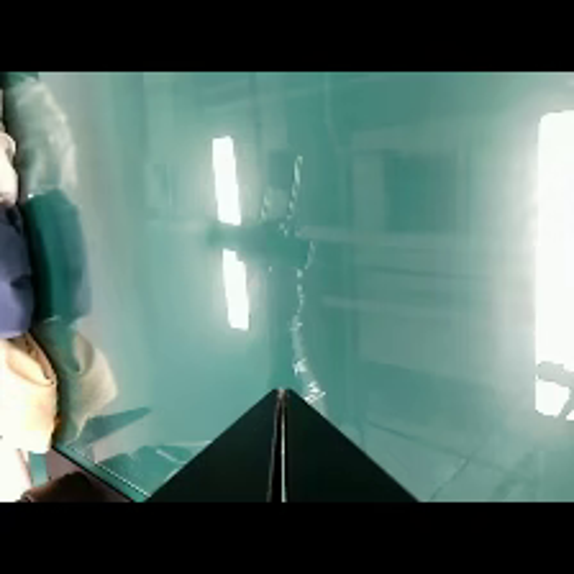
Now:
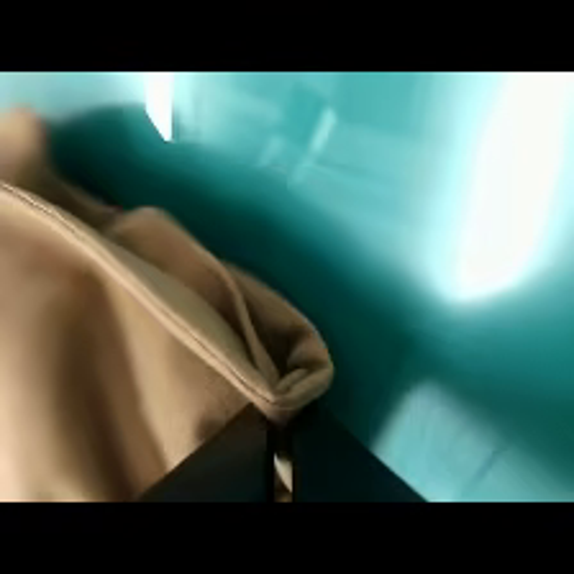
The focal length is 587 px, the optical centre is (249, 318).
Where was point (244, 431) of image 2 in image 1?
on the gripper
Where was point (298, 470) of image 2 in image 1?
on the gripper
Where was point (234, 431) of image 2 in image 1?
on the gripper
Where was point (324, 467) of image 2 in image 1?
on the gripper
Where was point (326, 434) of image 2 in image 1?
on the gripper
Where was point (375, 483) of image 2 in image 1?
on the gripper
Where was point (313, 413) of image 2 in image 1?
on the gripper
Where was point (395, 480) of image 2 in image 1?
on the gripper
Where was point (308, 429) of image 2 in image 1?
on the gripper
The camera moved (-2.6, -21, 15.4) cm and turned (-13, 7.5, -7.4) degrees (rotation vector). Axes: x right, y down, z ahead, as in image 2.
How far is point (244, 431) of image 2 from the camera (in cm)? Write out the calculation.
In image 1: it moves with the camera, so can't triangulate
Estimated depth ≈ 13.6 cm
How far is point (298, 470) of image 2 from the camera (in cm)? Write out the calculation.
In image 1: it moves with the camera, so can't triangulate
Estimated depth ≈ 12.2 cm
